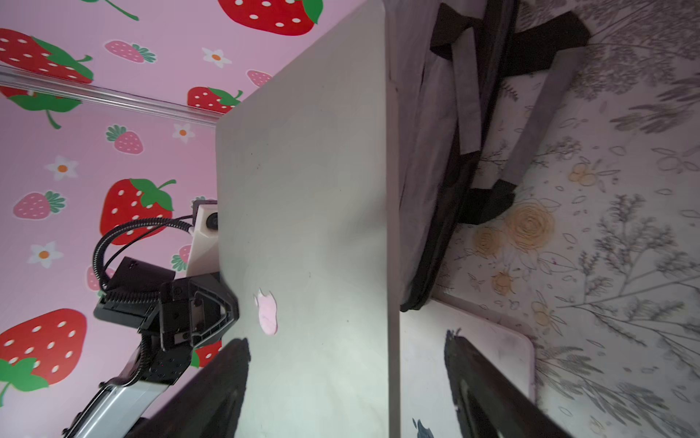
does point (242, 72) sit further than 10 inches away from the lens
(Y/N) Y
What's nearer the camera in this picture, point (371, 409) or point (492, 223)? The closer one is point (371, 409).
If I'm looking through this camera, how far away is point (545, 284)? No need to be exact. Somewhere near 8 inches.
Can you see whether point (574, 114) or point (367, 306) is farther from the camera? That's point (574, 114).
